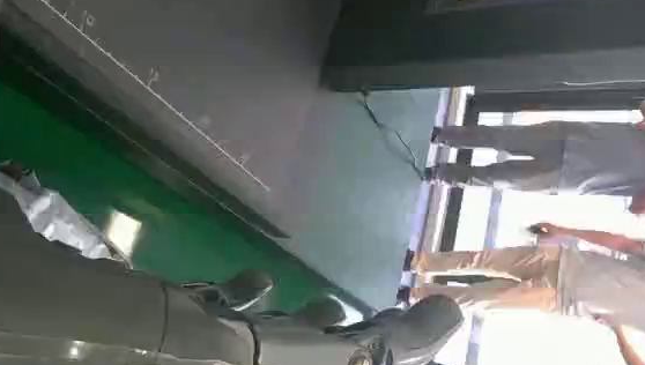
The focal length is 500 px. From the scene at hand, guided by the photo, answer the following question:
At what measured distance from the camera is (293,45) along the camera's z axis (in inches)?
17.00

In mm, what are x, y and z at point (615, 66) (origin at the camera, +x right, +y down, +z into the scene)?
(218, -86, 366)

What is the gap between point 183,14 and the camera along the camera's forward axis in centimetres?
32.3

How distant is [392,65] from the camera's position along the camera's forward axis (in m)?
0.437

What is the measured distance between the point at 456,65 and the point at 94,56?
27.6 centimetres

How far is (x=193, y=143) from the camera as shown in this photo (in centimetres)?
33.8

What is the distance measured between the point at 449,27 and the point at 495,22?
0.039 metres

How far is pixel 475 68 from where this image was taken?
0.411 metres

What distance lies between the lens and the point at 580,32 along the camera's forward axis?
372 millimetres

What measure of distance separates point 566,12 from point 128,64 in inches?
12.79

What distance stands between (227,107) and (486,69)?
0.213 meters

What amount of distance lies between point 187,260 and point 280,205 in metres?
0.106

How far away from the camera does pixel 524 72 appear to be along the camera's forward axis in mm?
400

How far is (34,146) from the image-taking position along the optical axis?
0.340 m

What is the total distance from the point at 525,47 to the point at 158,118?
279 millimetres

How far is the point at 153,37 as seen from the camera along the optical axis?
303mm

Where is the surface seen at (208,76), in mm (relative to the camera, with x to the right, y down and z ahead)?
(-78, -73, 345)

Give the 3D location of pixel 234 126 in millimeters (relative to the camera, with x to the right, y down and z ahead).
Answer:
(-65, -41, 369)

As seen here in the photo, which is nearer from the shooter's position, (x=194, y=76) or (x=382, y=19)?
(x=194, y=76)
